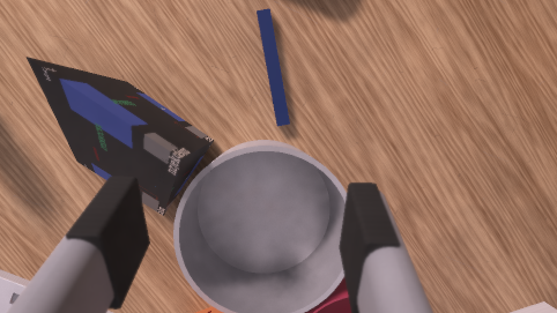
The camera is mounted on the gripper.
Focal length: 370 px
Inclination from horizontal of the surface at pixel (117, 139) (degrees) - 59 degrees
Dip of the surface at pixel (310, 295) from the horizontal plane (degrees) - 89 degrees
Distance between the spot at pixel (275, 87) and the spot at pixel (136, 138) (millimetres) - 121mm
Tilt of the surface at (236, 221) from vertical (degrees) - 90 degrees
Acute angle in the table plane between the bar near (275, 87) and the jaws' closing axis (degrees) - 78 degrees
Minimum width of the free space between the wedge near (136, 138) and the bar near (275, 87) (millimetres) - 46mm
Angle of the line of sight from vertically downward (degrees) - 7 degrees
